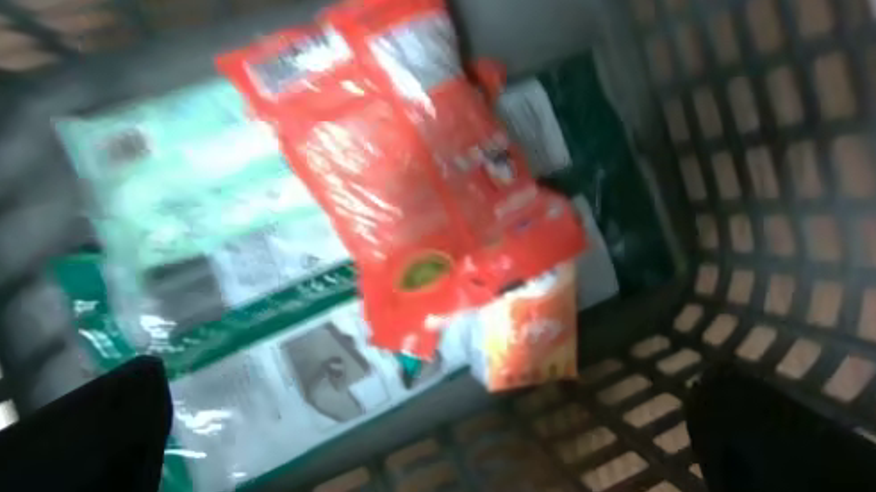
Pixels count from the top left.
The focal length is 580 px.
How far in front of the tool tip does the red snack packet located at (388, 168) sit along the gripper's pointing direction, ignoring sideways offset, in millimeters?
163 millimeters
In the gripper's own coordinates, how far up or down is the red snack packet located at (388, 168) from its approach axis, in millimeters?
34 millimeters down
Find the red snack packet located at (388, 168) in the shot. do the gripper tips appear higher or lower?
lower
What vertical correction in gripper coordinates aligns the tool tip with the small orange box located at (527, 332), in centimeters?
12.0 centimeters down
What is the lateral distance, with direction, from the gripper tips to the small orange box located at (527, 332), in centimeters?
5.1 centimeters right
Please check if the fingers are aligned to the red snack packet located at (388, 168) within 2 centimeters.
no
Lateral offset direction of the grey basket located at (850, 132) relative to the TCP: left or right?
right
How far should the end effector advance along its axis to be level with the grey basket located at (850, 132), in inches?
5.9 inches
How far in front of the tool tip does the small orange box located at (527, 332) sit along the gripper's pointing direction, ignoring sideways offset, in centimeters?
15.6 centimeters
